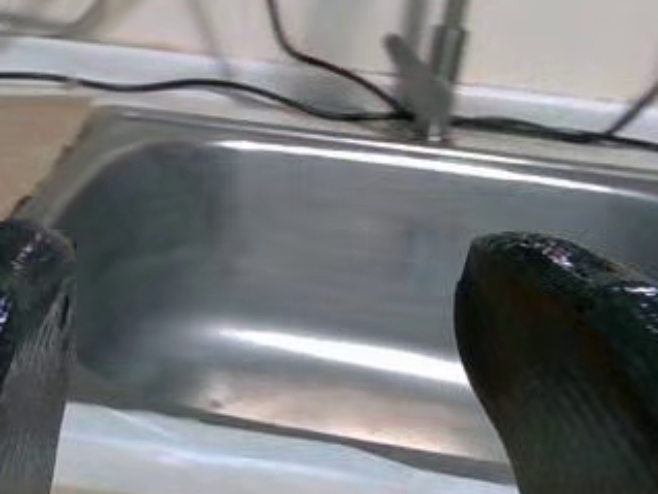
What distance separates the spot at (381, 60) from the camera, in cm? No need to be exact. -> It's 68 cm away.
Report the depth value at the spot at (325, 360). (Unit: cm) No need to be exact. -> 64 cm or so.
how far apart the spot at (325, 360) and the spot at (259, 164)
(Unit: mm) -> That's roughly 160 mm.
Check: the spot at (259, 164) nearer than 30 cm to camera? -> Nope.
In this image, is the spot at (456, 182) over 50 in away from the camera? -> Nope.
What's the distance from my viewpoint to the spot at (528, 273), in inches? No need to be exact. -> 4 in, roughly.
